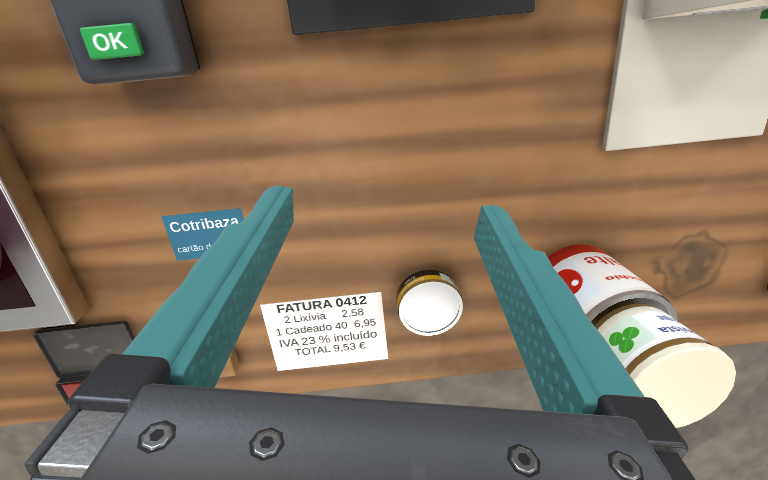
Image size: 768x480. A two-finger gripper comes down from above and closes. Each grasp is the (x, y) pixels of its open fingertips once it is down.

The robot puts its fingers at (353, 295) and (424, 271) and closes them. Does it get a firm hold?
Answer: No

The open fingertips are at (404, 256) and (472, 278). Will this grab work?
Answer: No

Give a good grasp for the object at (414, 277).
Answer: [[391, 307], [463, 287]]

